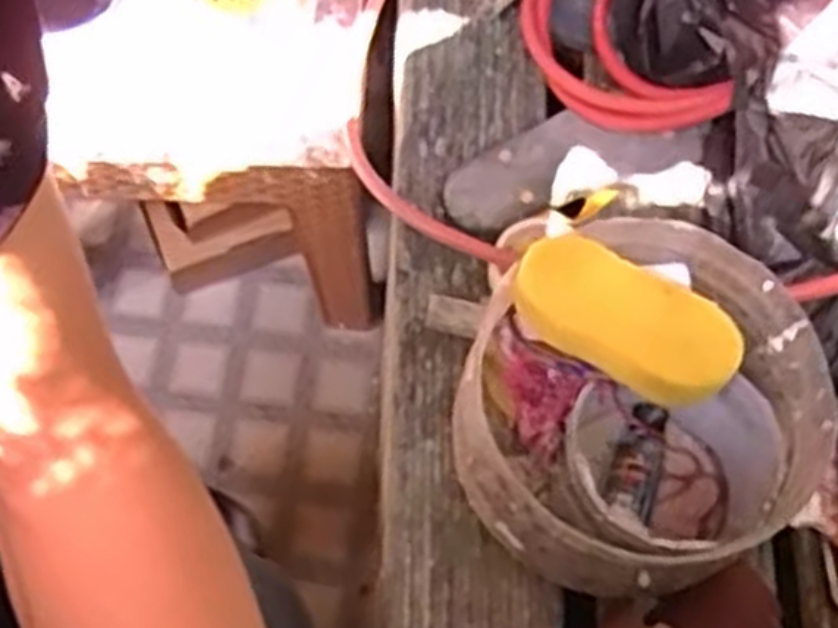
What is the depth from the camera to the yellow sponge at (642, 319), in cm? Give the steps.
Edge pixels: (518, 262), (732, 379)
Actual size across the line of sight: about 16.7 cm
Size in pixels = sqrt((732 - 518)^2 + (379 - 262)^2) = 244 px
Focal length: about 1120 px
Depth = focal length * actual size / size in pixels = 1120 * 16.7 / 244 = 76.7 cm
